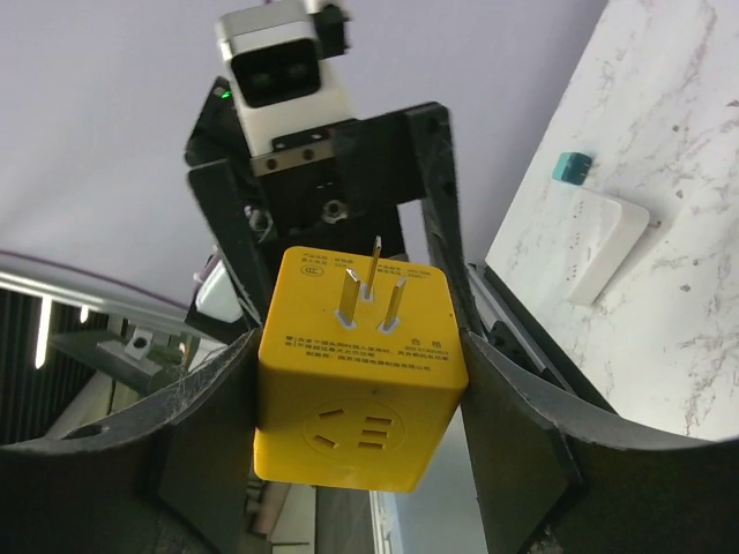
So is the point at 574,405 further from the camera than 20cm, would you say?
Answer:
no
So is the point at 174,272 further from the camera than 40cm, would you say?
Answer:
yes
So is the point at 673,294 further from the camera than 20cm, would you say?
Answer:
yes
